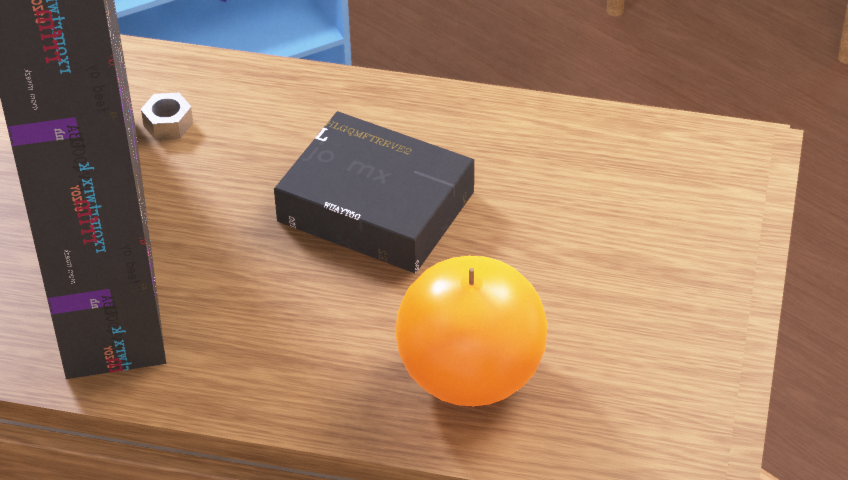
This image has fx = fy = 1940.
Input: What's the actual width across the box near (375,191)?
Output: 9.4 cm
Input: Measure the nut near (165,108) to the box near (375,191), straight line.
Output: 16.0 cm
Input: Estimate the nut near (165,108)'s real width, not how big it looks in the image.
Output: 2.9 cm
